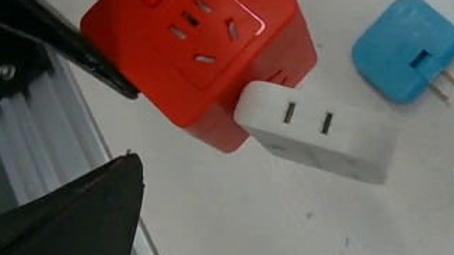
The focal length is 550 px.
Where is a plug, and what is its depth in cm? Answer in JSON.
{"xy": [345, 140], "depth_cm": 17.6}
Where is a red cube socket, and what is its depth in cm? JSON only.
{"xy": [196, 25], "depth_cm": 19.2}
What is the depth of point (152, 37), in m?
0.191
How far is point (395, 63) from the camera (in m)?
0.371
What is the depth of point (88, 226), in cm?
11.3
